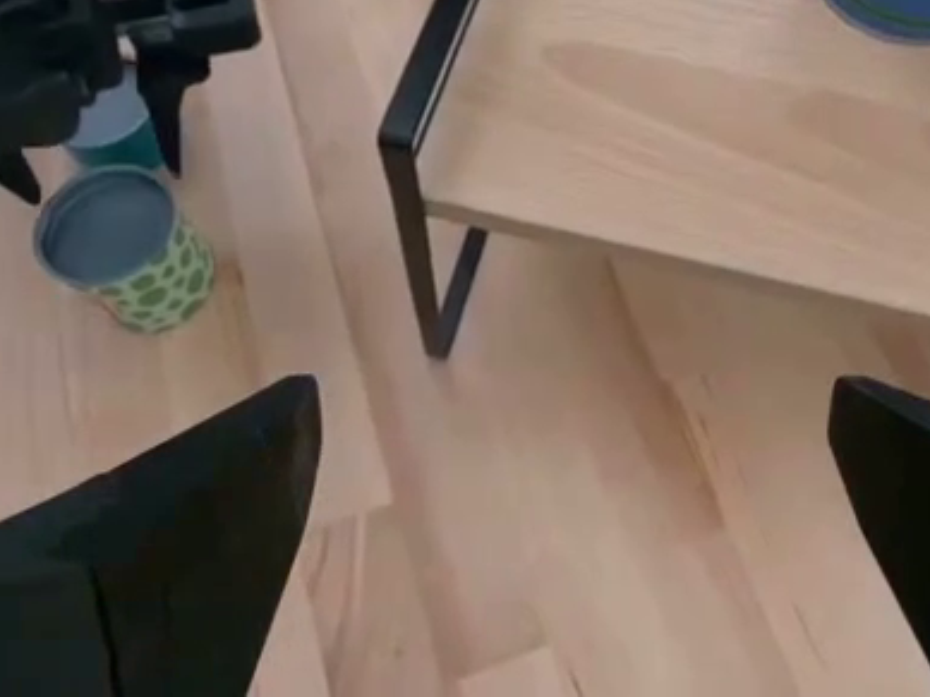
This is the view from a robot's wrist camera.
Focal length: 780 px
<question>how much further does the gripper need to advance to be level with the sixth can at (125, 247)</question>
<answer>9.8in</answer>
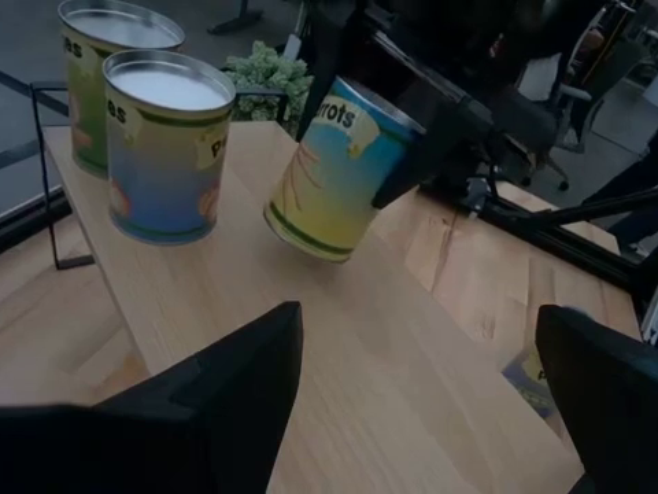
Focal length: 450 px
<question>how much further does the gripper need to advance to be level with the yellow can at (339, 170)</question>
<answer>6.5in</answer>
